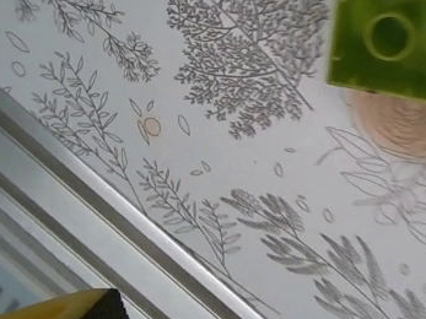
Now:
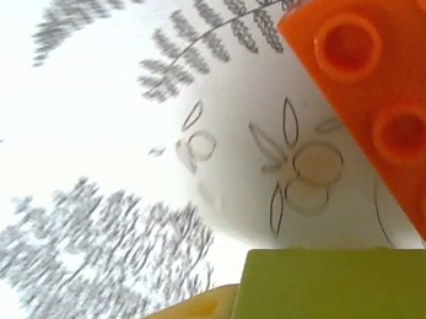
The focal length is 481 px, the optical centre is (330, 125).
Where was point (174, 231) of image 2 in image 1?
[302, 5]
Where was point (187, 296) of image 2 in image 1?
[298, 62]
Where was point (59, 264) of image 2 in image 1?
[220, 21]
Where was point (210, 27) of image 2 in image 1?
out of view
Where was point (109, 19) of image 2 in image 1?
out of view
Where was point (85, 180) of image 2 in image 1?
out of view
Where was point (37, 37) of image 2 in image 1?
out of view
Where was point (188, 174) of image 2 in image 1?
out of view
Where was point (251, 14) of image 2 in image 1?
out of view
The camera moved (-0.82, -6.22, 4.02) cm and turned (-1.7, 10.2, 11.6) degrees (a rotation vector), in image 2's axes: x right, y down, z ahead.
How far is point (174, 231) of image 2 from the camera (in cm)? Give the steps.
In image 1: (302, 5)
Lens distortion: small
Without the rotation = (302, 5) rotated by (1.7, -10.2, -11.6) degrees = (188, 3)
Shift in y = 3 - 231 = -228 px
Pixels from centre = 3 - 125 = -122 px
Depth = (focal length × move down - pixels from centre × move ahead) / shift = (481 × (-6.22) - (-122) × 4.02) / (-228) = (-2991.82 - (-490.44)) / (-228) = -2501.38 / (-228) = 11.0 cm
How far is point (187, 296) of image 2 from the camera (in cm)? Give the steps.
In image 1: (298, 62)
Lens distortion: small
Without the rotation = (298, 62) rotated by (1.7, -10.2, -11.6) degrees = (196, 62)
Shift in y = 62 - 296 = -234 px
Pixels from centre = 62 - 125 = -63 px
Depth = (focal length × move down - pixels from centre × move ahead) / shift = (481 × (-6.22) - (-63) × 4.02) / (-234) = (-2991.82 - (-253.26)) / (-234) = -2738.56 / (-234) = 11.7 cm
